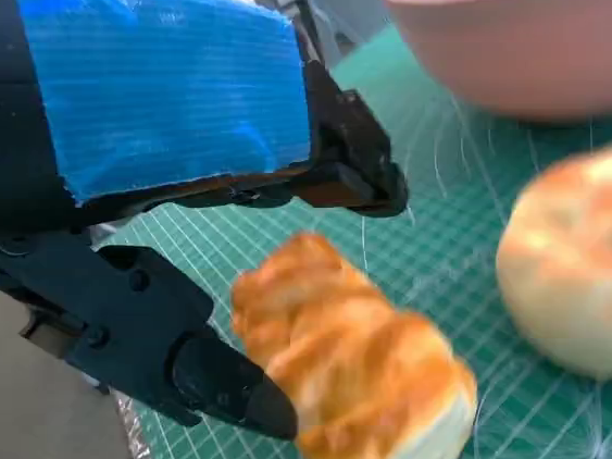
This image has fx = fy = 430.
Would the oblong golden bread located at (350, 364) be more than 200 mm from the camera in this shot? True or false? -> false
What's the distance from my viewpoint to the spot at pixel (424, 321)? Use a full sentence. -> The distance between the camera and the spot at pixel (424, 321) comes out to 135 mm.
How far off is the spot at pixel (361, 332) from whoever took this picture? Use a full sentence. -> The spot at pixel (361, 332) has a depth from the camera of 134 mm.
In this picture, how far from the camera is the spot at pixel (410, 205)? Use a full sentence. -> The spot at pixel (410, 205) has a depth from the camera of 243 mm.
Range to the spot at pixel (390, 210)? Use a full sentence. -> The camera sees the spot at pixel (390, 210) at a depth of 149 mm.
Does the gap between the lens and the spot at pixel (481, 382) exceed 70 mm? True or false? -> true
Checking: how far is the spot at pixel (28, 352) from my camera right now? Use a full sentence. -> Seen from the camera, the spot at pixel (28, 352) lies at a depth of 1527 mm.
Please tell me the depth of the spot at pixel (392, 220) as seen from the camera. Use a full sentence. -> The camera sees the spot at pixel (392, 220) at a depth of 239 mm.
